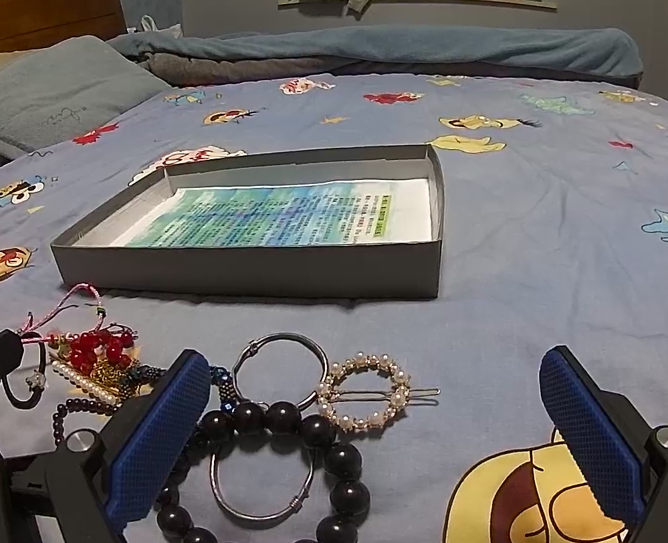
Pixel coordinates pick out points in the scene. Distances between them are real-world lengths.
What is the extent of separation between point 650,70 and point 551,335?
2.643m

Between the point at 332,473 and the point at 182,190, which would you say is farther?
the point at 182,190

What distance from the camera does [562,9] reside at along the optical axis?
171.4 cm

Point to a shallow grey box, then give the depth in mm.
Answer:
[256, 271], 233 mm

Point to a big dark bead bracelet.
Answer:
(269, 498)

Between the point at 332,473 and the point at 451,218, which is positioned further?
the point at 451,218

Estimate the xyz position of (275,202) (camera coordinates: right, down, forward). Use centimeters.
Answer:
(-5.4, -6.3, 37.6)

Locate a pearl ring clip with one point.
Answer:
(370, 394)

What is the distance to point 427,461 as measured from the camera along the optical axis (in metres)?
0.141

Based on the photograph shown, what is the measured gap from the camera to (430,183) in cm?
34.0

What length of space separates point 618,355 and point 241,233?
27.7 centimetres

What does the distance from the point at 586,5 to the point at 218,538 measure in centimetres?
265.7

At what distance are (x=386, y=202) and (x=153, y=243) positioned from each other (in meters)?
0.205

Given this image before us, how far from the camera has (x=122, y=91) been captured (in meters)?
0.989

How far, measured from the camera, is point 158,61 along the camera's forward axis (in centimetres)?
119.8

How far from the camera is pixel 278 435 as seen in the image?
6.44 inches

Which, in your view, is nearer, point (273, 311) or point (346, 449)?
point (346, 449)

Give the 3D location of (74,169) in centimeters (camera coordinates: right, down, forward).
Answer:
(-42.4, -15.4, 55.6)

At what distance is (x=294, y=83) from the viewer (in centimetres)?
98.5

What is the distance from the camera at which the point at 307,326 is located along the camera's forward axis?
0.714 ft
